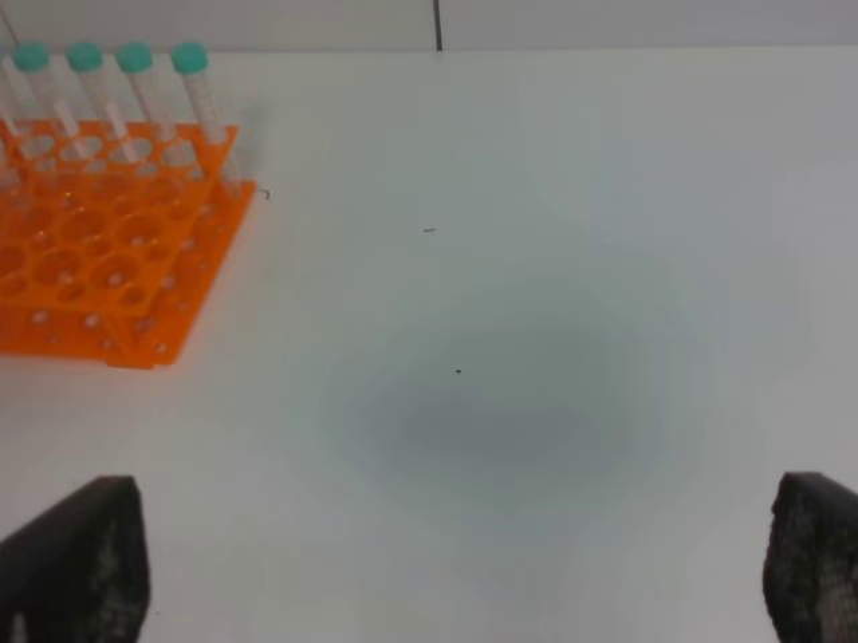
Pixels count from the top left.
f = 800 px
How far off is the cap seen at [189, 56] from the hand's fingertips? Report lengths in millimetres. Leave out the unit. 444
